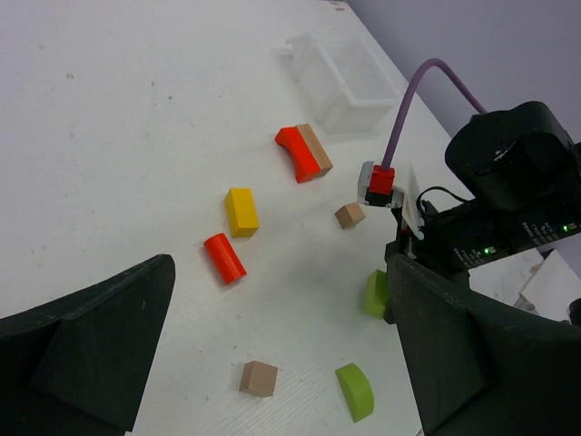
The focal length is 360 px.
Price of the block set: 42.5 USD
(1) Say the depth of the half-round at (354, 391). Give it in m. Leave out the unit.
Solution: 0.366
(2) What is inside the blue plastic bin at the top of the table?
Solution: The bin at the top of the table isn't blue; it is white or clear, and it looks empty.
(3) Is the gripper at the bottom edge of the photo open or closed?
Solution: Open
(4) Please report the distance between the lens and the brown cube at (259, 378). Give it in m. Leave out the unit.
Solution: 0.319
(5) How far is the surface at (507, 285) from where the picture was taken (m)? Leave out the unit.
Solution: 0.592
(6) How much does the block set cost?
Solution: The block set costs 42.5 USD.
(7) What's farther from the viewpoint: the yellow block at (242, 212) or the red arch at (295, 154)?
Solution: red arch
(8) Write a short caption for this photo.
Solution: Colourful blocks on a white table
